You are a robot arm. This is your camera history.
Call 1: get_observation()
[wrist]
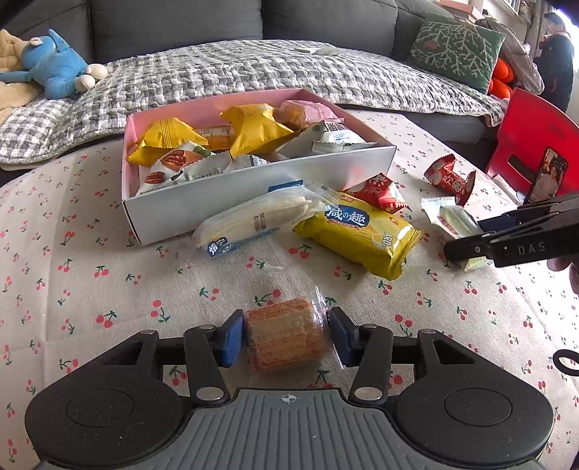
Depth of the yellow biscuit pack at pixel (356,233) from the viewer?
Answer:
Approximately 18.9 cm.
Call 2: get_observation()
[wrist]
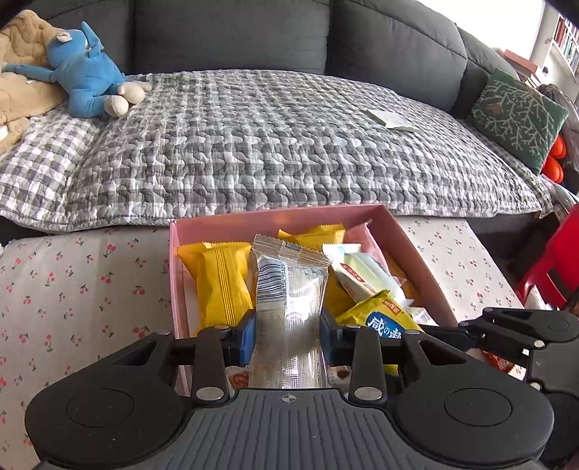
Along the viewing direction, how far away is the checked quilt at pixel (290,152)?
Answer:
It's about 34.3 cm away.
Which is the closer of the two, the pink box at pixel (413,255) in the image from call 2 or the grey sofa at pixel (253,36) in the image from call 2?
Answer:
Pretty sure it's the pink box.
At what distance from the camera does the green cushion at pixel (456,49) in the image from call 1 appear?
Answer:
Depth: 71.0 cm.
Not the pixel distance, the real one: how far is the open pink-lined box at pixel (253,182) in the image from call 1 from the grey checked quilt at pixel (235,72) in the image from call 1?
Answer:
Approximately 29.7 cm.
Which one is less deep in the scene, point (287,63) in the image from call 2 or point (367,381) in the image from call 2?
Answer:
That's point (367,381) in the image from call 2.
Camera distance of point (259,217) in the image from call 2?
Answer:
That's 28.0 cm.
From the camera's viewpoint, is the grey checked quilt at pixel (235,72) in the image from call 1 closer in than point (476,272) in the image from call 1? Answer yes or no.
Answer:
no
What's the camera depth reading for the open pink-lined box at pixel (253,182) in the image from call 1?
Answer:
Depth: 20.2 cm.
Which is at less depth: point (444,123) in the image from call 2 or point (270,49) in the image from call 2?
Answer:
Point (270,49) in the image from call 2, by the look of it.
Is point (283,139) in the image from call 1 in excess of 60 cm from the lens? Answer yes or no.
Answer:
no
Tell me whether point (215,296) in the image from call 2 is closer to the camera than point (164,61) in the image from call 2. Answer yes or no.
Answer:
yes
